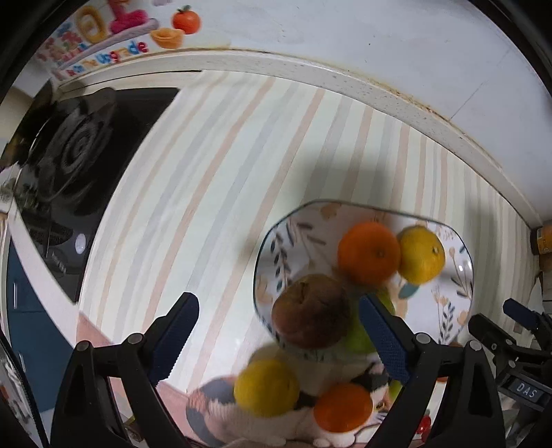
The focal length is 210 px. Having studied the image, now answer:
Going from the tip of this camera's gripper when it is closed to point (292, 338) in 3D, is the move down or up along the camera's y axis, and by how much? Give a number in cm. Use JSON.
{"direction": "down", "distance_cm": 4.6}

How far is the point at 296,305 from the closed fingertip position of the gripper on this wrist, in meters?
0.027

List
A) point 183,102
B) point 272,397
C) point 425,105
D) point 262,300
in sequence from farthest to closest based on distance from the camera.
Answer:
point 183,102 → point 425,105 → point 262,300 → point 272,397

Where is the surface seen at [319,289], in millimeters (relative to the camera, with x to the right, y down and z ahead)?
(31, 41, 149)

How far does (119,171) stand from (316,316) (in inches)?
12.73

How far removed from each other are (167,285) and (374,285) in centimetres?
22.0

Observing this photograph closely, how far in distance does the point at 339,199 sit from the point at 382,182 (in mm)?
67

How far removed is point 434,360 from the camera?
0.049 m

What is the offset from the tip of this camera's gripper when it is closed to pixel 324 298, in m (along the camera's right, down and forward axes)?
(0.034, 0.012, 0.016)

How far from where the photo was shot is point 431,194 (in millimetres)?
235

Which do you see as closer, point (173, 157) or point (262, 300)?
point (262, 300)

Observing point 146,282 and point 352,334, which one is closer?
point 352,334

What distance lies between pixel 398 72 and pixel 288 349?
0.362m

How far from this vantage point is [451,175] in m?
0.242

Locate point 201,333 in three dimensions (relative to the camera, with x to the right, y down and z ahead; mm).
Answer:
(-84, 110, 206)

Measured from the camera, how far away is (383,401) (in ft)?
0.599

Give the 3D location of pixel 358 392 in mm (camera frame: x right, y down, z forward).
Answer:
(82, 161, 159)

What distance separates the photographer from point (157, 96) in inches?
10.76

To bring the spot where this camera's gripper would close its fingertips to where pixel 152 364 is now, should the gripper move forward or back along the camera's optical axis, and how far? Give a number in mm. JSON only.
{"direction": "back", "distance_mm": 73}

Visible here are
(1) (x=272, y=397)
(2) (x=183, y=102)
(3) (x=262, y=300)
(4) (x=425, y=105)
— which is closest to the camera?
(1) (x=272, y=397)

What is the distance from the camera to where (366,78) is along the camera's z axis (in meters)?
0.224

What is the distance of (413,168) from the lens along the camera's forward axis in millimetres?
243

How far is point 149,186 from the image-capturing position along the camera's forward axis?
240 millimetres

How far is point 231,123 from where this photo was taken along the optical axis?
256 mm

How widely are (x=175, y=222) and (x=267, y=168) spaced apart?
0.128 meters

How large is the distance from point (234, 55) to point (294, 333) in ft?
1.267

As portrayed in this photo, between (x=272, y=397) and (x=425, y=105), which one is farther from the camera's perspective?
(x=425, y=105)
